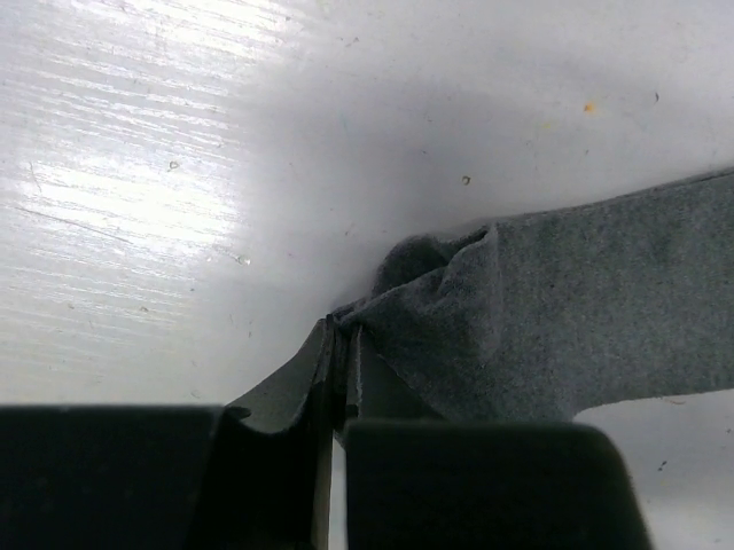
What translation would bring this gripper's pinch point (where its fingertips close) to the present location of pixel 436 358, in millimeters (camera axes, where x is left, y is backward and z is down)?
(-31, -12, 11)

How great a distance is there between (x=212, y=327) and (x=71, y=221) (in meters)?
0.052

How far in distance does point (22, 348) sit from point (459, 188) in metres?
0.151

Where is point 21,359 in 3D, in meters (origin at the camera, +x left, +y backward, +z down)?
(0.113, -0.146, 0.027)

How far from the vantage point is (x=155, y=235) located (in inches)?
5.36

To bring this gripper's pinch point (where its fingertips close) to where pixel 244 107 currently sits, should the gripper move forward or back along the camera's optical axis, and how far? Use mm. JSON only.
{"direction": "back", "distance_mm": 24}

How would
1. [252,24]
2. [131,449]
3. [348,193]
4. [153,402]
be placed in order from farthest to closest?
[153,402] > [348,193] > [252,24] > [131,449]

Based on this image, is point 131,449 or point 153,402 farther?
point 153,402

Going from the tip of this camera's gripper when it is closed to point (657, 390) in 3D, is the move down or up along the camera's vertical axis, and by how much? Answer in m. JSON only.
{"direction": "down", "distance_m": 0.029}

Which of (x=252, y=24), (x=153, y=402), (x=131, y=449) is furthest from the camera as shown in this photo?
(x=153, y=402)

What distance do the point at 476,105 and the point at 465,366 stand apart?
0.089 metres

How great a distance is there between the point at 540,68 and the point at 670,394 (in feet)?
0.473

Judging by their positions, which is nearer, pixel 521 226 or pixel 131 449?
pixel 131 449

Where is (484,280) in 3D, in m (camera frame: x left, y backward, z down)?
(-0.039, -0.148, 0.001)

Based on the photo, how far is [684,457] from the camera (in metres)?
0.205

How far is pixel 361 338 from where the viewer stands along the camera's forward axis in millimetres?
123

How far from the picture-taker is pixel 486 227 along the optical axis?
14.8 centimetres

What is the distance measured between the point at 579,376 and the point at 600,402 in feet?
0.062

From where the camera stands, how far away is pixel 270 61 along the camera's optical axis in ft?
0.400

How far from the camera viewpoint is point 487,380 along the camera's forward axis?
0.170m

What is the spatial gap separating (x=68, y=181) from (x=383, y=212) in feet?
0.303

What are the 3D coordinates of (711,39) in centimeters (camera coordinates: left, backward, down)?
(-10.5, -13.5, -7.2)

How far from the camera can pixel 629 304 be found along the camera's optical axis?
0.542 feet

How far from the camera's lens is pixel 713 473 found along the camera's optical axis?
212mm

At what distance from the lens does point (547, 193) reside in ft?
0.482

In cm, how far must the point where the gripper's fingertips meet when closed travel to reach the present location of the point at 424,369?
3.5

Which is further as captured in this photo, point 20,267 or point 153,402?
point 153,402
